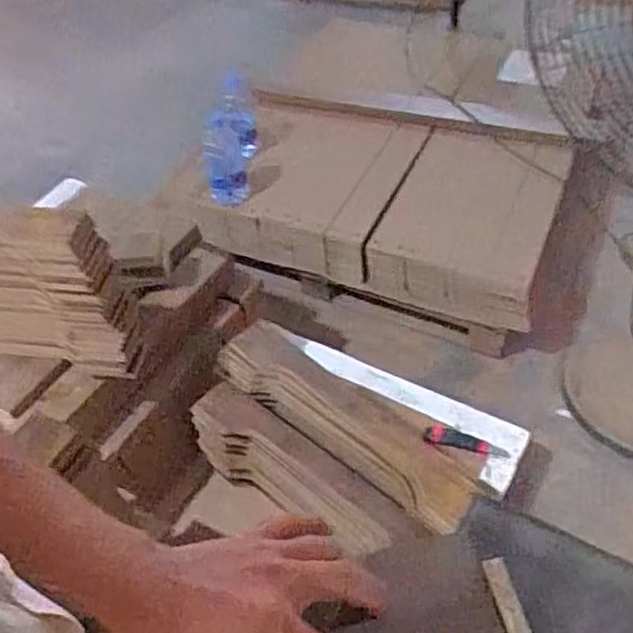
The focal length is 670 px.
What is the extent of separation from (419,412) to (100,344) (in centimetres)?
72.8

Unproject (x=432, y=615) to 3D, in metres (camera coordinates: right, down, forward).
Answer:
(0.070, 0.179, 0.400)

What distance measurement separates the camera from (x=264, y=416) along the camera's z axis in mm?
1224

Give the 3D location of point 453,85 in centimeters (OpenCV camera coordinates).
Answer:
(45.2, -76.2, 220.2)

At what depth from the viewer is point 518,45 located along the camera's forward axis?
180.0 cm

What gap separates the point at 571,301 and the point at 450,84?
0.912 metres

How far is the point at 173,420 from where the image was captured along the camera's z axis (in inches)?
52.78

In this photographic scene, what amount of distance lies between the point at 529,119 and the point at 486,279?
2.354 ft

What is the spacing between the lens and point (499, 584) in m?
0.412

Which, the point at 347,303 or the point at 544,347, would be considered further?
the point at 347,303

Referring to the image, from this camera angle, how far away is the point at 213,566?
382mm

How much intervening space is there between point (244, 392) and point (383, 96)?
1.341 m

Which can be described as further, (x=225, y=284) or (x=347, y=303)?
(x=347, y=303)

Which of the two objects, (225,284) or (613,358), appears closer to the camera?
(225,284)

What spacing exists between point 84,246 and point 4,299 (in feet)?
0.667

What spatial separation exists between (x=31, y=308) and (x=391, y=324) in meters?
0.981

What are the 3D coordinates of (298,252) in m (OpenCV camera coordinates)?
(-0.047, -0.171, 1.774)

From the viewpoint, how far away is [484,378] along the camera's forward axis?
168.9 cm

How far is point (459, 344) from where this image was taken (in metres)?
1.743

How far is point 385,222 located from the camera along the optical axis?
5.474 feet

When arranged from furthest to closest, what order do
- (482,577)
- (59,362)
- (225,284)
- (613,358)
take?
(613,358)
(225,284)
(59,362)
(482,577)

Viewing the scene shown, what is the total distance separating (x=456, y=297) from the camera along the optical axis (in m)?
1.667

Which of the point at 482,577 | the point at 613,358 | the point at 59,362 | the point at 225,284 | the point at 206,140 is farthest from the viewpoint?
the point at 206,140
